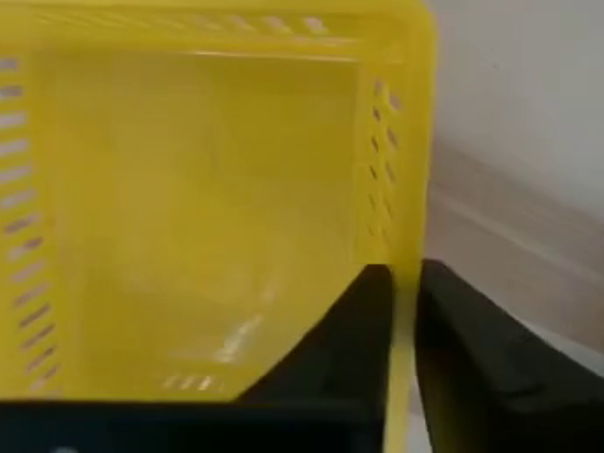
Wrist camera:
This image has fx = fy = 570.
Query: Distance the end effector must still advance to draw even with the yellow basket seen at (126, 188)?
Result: 0.059m
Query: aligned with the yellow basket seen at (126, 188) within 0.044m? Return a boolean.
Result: False
